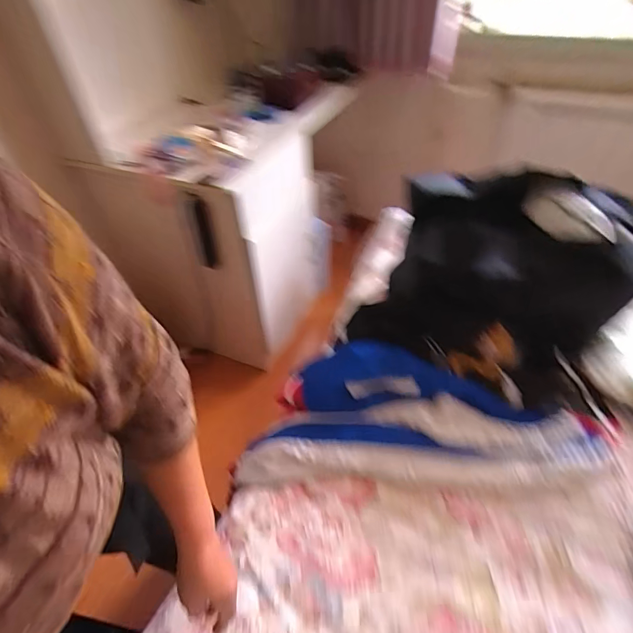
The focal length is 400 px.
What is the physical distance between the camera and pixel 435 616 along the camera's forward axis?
2.010 feet

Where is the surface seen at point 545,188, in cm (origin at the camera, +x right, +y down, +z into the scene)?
(44.5, -24.9, 78.1)

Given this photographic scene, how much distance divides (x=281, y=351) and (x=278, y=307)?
8.30 inches

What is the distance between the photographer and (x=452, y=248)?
2.474ft

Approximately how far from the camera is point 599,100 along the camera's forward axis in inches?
53.12

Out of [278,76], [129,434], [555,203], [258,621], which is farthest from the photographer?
[278,76]

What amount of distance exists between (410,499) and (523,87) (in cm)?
142.5

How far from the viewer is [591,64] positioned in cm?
127.9

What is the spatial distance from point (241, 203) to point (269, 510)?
2.352 feet

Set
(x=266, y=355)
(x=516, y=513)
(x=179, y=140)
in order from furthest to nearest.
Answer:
(x=266, y=355) → (x=179, y=140) → (x=516, y=513)

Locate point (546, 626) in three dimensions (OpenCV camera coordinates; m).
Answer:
(0.344, 0.464, 0.600)

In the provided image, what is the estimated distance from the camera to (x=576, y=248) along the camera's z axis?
0.728 metres

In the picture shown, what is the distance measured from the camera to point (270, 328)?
142.7 cm

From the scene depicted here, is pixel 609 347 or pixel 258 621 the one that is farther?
pixel 609 347

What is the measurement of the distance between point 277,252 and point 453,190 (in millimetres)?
571

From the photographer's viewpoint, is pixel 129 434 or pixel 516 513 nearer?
pixel 129 434

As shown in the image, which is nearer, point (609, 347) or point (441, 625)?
point (441, 625)

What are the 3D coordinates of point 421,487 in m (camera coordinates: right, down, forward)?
(0.193, 0.314, 0.737)

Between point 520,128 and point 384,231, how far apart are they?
70.5 cm

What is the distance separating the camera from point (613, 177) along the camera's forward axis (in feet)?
4.857

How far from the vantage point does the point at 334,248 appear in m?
2.214

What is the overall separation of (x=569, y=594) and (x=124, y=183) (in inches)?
50.39

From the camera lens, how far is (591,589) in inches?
24.76
